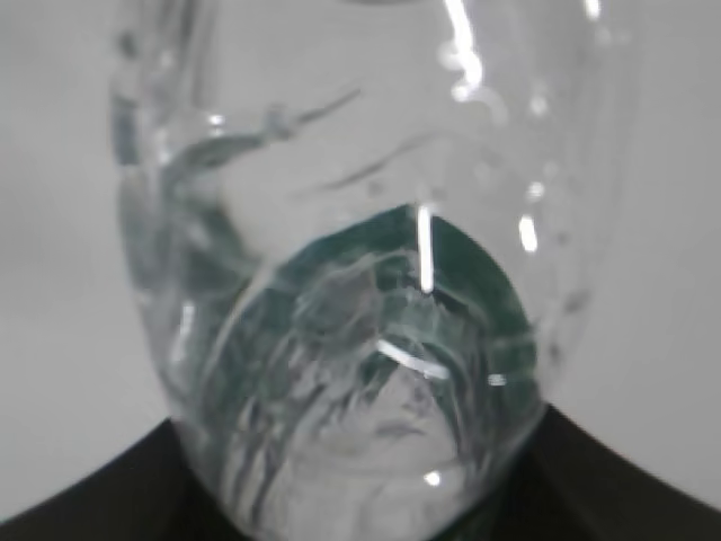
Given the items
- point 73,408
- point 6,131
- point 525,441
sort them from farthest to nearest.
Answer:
point 73,408, point 6,131, point 525,441

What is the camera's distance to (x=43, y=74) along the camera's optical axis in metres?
0.30

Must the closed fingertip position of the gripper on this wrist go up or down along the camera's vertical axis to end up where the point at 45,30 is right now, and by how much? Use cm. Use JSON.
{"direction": "up", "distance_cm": 14.0}

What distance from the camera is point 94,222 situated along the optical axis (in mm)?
348

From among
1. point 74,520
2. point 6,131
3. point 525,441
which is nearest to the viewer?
point 74,520

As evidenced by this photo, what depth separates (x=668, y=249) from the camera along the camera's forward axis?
34.3 cm

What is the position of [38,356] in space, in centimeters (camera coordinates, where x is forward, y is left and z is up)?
(34.8, 20.2, -6.7)

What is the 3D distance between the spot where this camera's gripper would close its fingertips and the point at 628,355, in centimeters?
29.5

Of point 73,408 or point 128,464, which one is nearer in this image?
point 128,464

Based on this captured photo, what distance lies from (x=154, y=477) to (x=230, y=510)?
24 millimetres

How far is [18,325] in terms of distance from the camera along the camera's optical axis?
33.0 cm

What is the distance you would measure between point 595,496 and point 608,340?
31.8 cm

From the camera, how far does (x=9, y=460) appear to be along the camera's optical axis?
34.7 cm

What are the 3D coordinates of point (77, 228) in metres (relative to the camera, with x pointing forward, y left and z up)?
(0.340, 0.174, 0.013)

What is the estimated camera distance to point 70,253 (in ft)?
1.12

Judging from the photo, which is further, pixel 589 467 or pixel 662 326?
pixel 662 326

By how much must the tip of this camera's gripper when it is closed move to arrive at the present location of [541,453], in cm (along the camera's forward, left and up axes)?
(-4.3, -2.6, -0.3)

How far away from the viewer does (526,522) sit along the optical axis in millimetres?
81

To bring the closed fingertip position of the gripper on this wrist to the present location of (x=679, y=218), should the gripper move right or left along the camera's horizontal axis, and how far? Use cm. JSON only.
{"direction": "right", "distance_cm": 19.4}

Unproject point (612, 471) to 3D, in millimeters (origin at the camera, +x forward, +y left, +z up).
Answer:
(74, -33, -29)

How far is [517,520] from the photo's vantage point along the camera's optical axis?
0.280ft

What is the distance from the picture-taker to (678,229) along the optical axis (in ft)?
1.11

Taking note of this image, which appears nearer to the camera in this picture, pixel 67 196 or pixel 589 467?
pixel 589 467

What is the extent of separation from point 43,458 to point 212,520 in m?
0.36

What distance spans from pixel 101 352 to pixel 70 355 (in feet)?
0.07

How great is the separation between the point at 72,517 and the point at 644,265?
0.35 m

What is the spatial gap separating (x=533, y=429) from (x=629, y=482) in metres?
0.02
